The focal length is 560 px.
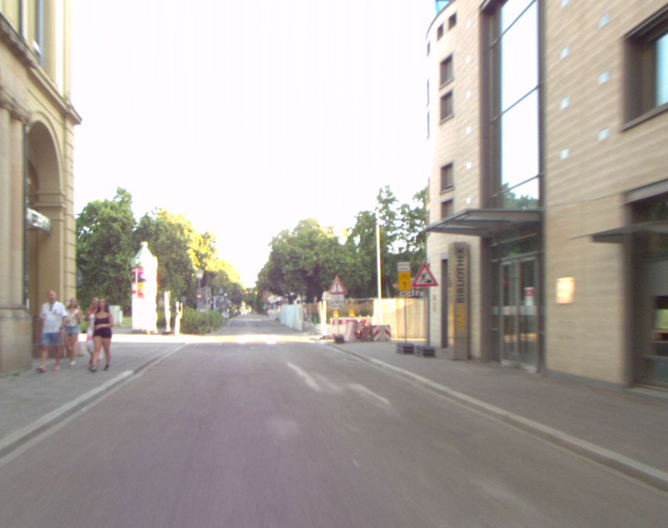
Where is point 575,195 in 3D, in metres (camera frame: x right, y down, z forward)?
(4.38, -1.22, 11.87)

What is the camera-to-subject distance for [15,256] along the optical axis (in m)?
11.1

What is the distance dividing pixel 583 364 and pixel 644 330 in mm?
1482

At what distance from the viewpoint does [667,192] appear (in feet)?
31.3

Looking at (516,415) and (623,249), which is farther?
(623,249)

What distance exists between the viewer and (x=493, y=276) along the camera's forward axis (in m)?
16.0

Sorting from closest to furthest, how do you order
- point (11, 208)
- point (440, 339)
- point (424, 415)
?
point (424, 415) < point (11, 208) < point (440, 339)

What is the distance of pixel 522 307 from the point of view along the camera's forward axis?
14.3 metres

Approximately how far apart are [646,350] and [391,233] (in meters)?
53.2

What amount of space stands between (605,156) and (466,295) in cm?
634

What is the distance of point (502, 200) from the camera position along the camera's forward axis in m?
15.5

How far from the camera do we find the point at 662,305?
9.81 m

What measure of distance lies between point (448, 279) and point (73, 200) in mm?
11309

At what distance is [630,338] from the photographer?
10.2 meters

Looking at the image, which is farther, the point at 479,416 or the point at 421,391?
the point at 421,391

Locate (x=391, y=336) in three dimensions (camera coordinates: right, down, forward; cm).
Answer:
(228, 335, 2603)

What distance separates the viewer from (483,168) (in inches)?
640

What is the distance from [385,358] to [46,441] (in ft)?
42.7

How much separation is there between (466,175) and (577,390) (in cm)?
761

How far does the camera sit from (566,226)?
12135mm

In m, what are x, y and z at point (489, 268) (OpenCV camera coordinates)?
(3.88, 0.20, 15.98)

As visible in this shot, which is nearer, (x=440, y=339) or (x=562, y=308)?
(x=562, y=308)

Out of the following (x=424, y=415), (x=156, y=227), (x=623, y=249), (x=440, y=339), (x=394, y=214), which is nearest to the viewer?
(x=424, y=415)
